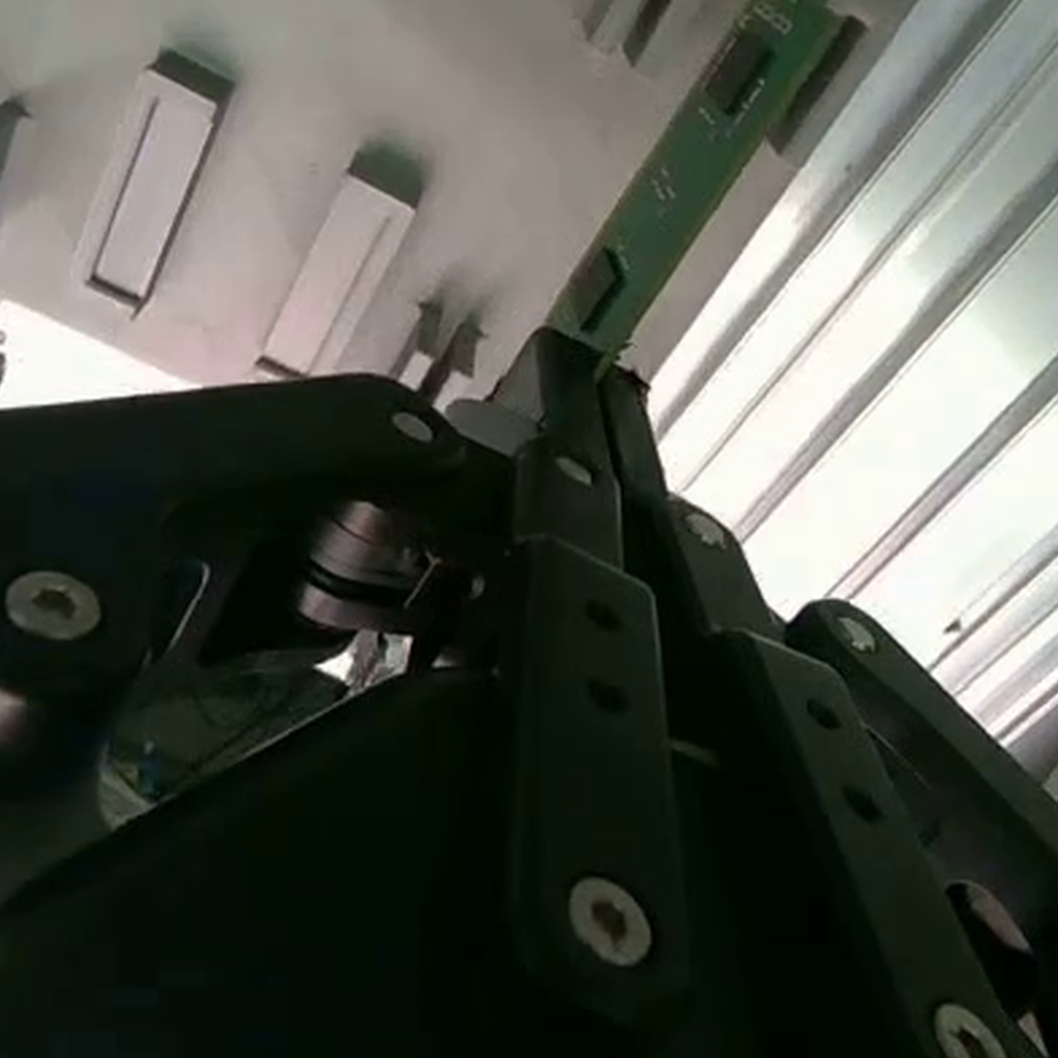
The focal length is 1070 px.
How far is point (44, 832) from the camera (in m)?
0.069
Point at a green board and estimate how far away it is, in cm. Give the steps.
Position in the image: (784, 36)
Edges: (582, 338), (812, 1)
Apparent size = √((812 − 582)² + (338 − 1)²) = 408 px
Physical size ≈ 5.7 cm
Depth = focal length × physical size / apparent size = 1070 × 5.7 / 408 = 14.9 cm
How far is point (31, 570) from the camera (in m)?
0.074
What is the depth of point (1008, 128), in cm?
24.5
